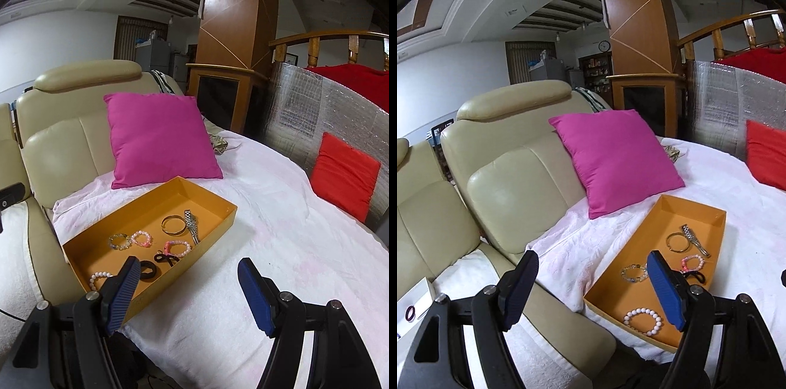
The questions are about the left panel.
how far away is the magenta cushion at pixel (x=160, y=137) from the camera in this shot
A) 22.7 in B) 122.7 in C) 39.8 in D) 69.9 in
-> A
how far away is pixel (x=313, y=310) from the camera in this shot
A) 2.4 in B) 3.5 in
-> A
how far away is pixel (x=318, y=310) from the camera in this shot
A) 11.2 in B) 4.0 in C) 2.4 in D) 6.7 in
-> C
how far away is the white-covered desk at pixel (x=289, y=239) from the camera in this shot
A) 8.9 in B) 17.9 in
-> B
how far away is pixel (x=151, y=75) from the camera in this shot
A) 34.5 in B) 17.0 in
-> A
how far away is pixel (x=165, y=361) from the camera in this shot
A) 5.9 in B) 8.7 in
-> B
